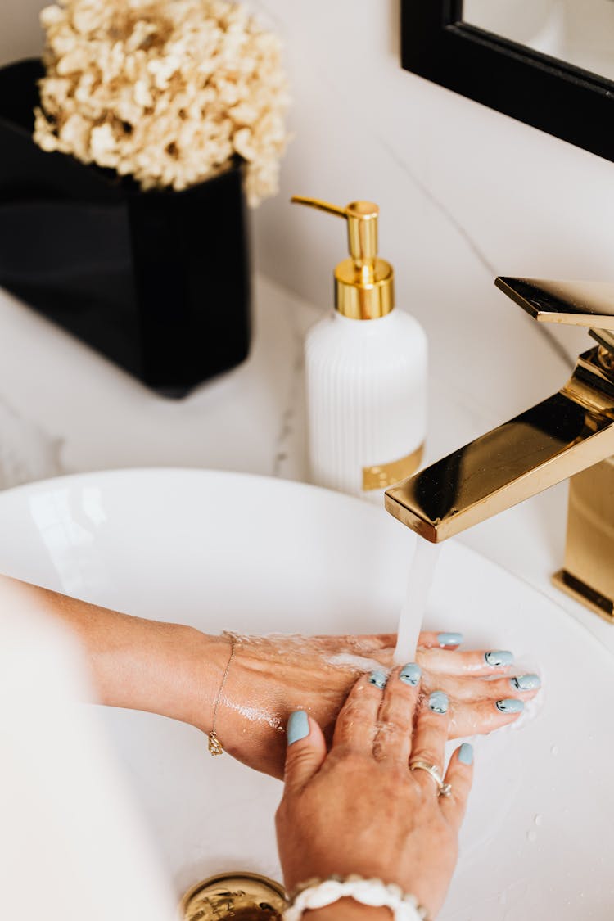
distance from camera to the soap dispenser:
0.898 meters
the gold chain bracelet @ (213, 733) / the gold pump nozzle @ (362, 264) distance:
0.259 meters
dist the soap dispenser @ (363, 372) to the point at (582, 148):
0.165 meters
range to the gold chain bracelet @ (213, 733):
0.849 meters
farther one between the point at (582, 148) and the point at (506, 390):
the point at (506, 390)
